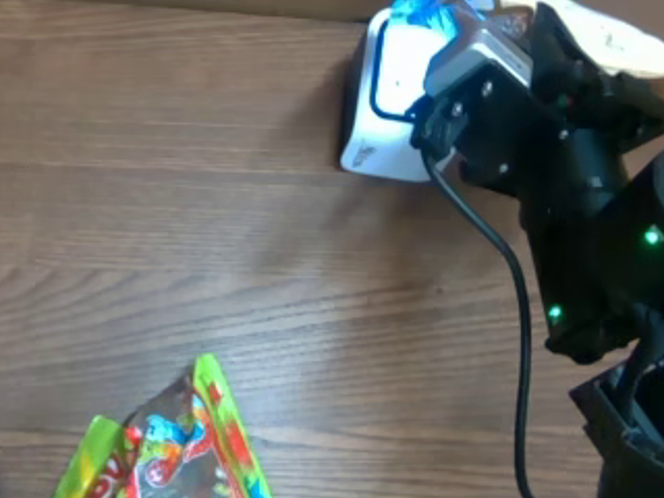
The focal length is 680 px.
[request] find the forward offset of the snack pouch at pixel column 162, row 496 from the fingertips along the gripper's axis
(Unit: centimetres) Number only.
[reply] 25.1
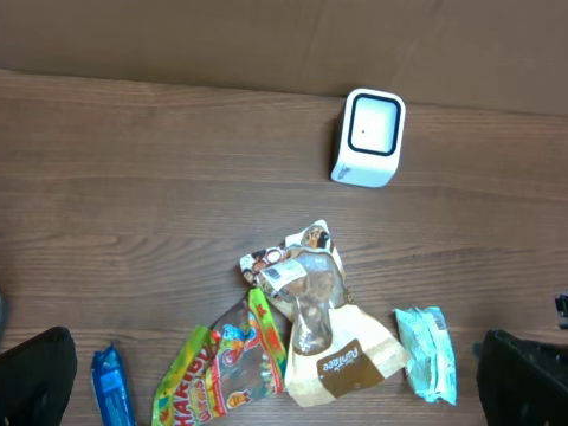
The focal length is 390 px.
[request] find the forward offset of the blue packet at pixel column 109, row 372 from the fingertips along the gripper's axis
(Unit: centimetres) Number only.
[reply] 23.7
